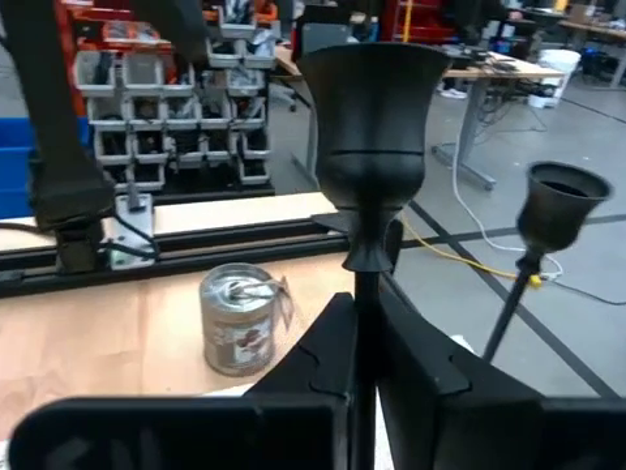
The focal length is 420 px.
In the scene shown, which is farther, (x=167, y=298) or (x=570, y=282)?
(x=570, y=282)

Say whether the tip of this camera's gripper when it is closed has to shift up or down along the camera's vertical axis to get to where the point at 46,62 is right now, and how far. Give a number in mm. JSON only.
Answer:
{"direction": "up", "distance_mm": 171}

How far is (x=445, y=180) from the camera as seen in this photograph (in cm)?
290.3

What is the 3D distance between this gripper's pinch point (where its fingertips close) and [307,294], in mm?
445

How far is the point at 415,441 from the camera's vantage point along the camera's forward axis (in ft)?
0.221

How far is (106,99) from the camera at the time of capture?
1938mm

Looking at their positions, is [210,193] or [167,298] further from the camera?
[210,193]

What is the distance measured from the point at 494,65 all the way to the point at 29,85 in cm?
264.4

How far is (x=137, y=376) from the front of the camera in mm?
427

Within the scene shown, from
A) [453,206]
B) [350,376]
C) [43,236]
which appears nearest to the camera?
[350,376]

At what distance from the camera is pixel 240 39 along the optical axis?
1.933m

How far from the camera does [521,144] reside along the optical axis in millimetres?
3631

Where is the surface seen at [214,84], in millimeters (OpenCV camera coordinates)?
(-482, -739, 2073)

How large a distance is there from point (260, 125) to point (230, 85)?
0.830 ft

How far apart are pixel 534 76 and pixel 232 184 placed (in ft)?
6.172

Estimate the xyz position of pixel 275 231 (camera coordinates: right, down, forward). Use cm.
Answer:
(-5.6, -0.5, 64.0)

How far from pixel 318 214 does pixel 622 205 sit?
295.1 cm

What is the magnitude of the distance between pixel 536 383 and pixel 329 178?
1.696 meters

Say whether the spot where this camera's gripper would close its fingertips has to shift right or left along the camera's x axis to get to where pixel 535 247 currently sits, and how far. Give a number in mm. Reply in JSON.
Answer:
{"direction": "right", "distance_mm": 80}

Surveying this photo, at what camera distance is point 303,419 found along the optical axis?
0.034 meters

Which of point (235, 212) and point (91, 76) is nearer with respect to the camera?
point (235, 212)

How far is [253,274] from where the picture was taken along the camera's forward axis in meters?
0.439

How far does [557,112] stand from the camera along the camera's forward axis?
4579 millimetres

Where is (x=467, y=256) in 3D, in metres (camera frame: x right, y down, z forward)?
(0.795, 0.110, 2.150)

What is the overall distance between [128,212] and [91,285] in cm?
14.2

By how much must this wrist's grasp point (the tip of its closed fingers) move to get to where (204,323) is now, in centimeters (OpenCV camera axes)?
(-12.1, 6.9, 31.3)

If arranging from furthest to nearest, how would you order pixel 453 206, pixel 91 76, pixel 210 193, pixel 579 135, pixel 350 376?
pixel 579 135 > pixel 453 206 > pixel 210 193 > pixel 91 76 > pixel 350 376
